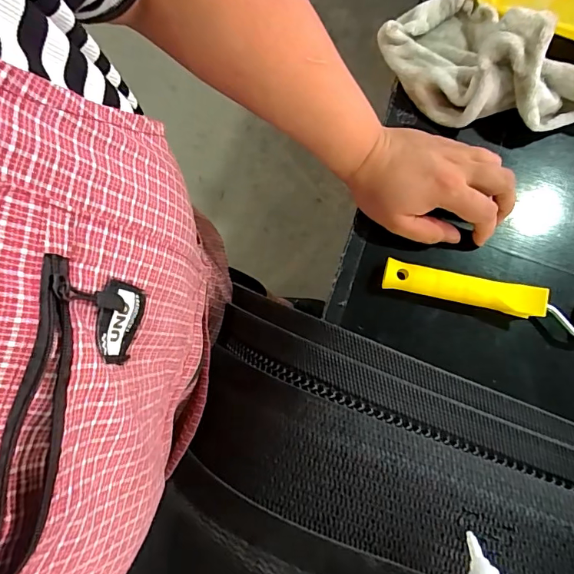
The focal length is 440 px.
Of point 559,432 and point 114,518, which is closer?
point 114,518

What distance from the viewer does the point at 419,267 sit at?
0.372m

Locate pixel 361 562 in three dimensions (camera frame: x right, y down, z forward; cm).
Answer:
(5.6, 20.2, 33.4)

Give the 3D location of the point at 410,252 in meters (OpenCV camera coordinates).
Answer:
(0.113, -0.032, 0.393)

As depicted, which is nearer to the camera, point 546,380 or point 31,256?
point 31,256

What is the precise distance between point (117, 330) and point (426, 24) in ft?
1.258

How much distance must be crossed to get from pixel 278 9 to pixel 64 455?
277 mm

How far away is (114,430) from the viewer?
0.685 ft

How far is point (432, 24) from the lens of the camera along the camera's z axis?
1.294 ft

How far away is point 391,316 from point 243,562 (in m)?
0.224

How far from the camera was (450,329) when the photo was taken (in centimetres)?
38.1

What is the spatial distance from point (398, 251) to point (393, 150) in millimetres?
90

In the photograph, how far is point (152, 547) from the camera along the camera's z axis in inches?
14.80

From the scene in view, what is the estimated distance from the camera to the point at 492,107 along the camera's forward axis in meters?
0.377

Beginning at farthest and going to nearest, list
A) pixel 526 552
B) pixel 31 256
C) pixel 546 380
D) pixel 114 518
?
pixel 546 380 > pixel 526 552 > pixel 114 518 > pixel 31 256

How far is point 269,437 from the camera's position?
1.193 ft

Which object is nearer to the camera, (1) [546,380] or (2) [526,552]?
(2) [526,552]

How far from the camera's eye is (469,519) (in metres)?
0.338

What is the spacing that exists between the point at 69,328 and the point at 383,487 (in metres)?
0.267

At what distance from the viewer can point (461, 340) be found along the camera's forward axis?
0.379m

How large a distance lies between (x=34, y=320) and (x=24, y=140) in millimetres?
66

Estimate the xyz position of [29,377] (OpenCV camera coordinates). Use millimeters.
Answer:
(-93, 32, 168)

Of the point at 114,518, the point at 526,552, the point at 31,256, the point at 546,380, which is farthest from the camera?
the point at 546,380
